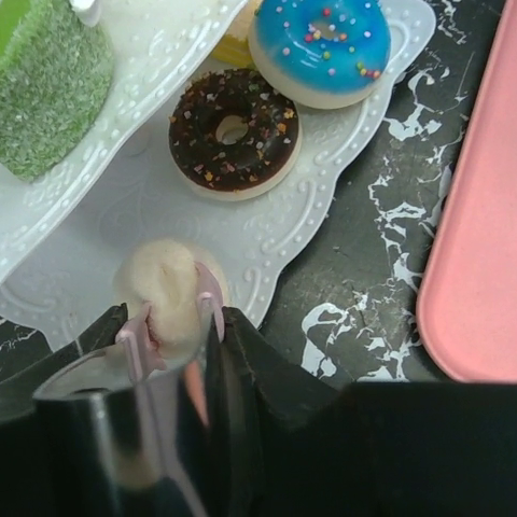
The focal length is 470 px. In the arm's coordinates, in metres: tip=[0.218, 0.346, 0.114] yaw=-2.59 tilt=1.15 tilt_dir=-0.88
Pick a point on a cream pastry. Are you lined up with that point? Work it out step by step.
Cream pastry: pixel (165, 282)
Spot straight below the gripper: (172, 318)
Gap right in the image ~ -0.002 m
Gap up in the image ~ 0.012 m
Image right, in the arm's axes = (cos(yaw), sin(yaw)) = (cos(-2.59), sin(-2.59)) = (-0.852, -0.524)
Image up, in the arm's axes = (-sin(yaw), cos(yaw)) = (0.524, -0.852)
Move = gap right * image right + gap up * image up = -0.002 * (-0.852, -0.524) + 0.012 * (0.524, -0.852) = (0.008, -0.009) m
New position = tip + move = (0.218, 0.346) + (0.008, -0.009) = (0.226, 0.337) m
Distance to move = sqrt(0.008**2 + (-0.009)**2) = 0.012 m
Lined up (within 0.02 m)? 0.012 < 0.02, so yes
